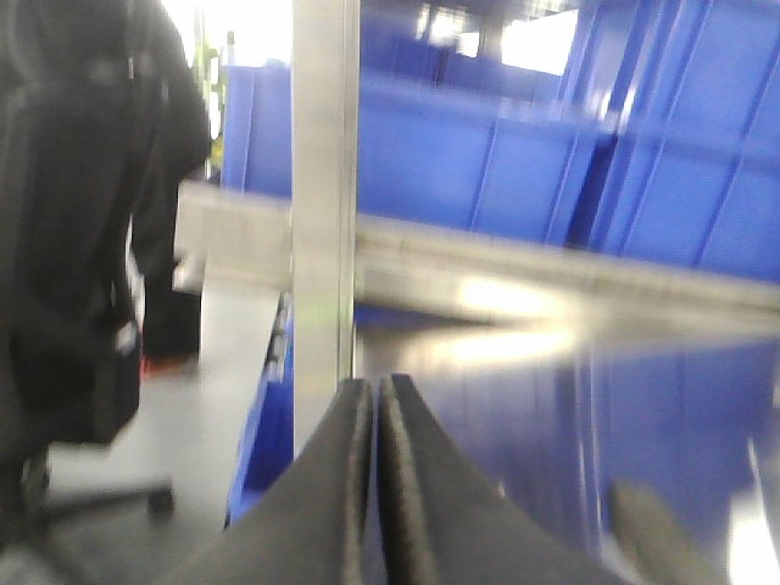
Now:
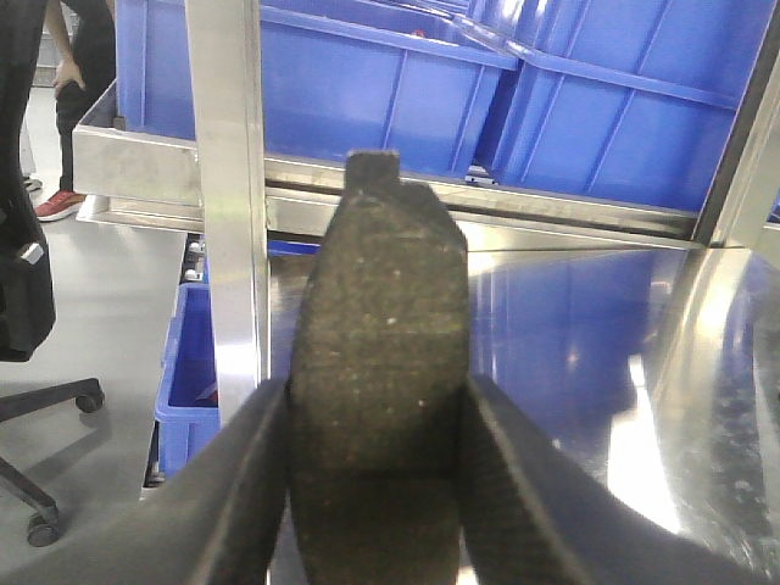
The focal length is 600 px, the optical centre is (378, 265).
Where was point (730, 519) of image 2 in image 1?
out of view
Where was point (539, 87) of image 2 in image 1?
[636, 159]
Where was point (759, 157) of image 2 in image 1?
out of view
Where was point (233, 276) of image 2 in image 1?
[319, 342]
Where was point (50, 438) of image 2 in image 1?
[119, 542]
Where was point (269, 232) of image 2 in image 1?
[356, 301]
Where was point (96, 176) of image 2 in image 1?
[196, 240]
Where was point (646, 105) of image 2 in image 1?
[755, 178]
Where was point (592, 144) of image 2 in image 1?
[699, 219]
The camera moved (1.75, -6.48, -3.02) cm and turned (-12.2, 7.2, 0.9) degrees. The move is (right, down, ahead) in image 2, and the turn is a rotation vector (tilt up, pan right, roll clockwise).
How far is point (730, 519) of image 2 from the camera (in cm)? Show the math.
In image 1: out of view, so can't triangulate
Depth ≈ 39.9 cm
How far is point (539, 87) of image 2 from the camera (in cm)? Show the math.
In image 1: (636, 159)
Lens distortion: small
Without the rotation = (636, 159) rotated by (12.2, -7.2, -0.9) degrees = (561, 24)
Shift in y = 24 − 87 = -63 px
Pixels from centre = 24 − 265 = -241 px
Depth = (focal length × move down − pixels from centre × move ahead) / shift = (600 × (-6.48) − (-241) × (-3.02)) / (-63) = (-3888 − 727.82) / (-63) = -4615.82 / (-63) = 73.3 cm
